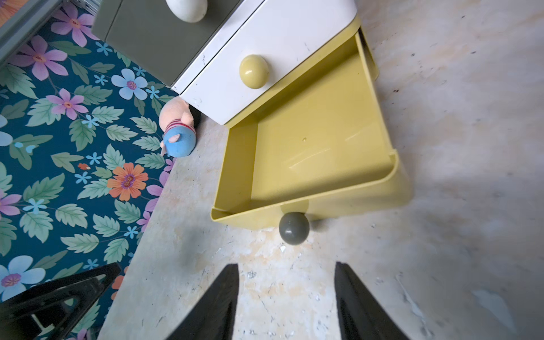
Lateral shift needed to align the end effector with the gray knob at pixel 293,229? Use a full sentence. Answer: The left-right offset of the gray knob at pixel 293,229 with respect to the end effector is 0.4 inches to the right.
Distance the end effector must still advance to come level with the gray knob at pixel 293,229? Use a full sentence. Answer: Measured along the approach axis, the fingertips are short of the gray knob at pixel 293,229 by 2.5 inches.
